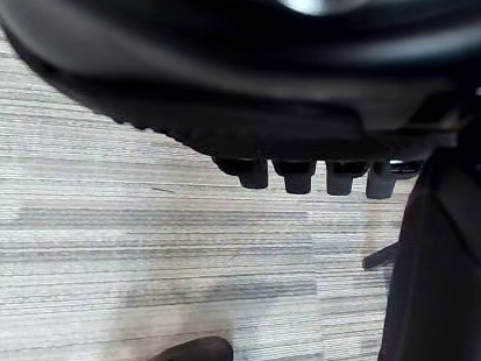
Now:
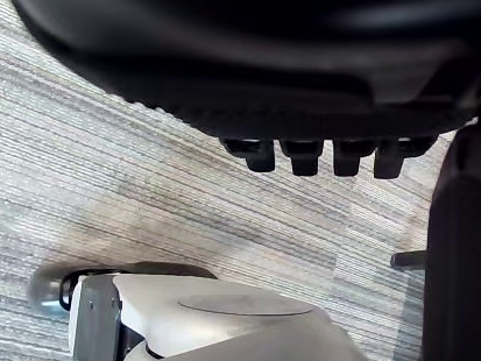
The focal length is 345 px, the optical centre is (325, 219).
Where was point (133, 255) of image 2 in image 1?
[156, 348]
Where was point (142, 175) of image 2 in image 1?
[140, 286]
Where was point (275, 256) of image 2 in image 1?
[264, 303]
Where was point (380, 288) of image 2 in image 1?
[363, 291]
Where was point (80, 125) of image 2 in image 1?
[82, 270]
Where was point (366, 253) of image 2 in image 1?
[339, 268]
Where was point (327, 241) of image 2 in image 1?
[302, 273]
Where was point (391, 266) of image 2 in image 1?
[365, 269]
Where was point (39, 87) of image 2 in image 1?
[42, 257]
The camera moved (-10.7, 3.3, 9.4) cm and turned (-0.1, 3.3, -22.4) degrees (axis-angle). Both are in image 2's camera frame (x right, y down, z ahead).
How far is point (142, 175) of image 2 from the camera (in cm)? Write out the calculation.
Match in image 1: (140, 286)
Lens distortion: small
With the camera's turn undone = (140, 286) rotated by (0.1, -3.3, 22.4) degrees = (102, 206)
Disparity in x = 102 − 142 = -40 px
Pixels from centre = 102 − 325 = -223 px
Depth = (focal length × move right − pixels from centre × move ahead) / disparity = (345 × (-10.7) − (-223) × 9.4) / (-40) = (-3691.5 − (-2096.2)) / (-40) = -1595.3 / (-40) = 39.9 cm
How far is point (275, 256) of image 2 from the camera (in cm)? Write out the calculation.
Match in image 1: (264, 303)
Lens distortion: small
With the camera's turn undone = (264, 303) rotated by (0.1, -3.3, 22.4) degrees = (216, 270)
Disparity in x = 216 − 275 = -59 px
Pixels from centre = 216 − 325 = -109 px
Depth = (focal length × move right − pixels from centre × move ahead) / disparity = (345 × (-10.7) − (-109) × 9.4) / (-59) = (-3691.5 − (-1024.6)) / (-59) = -2666.9 / (-59) = 45.2 cm
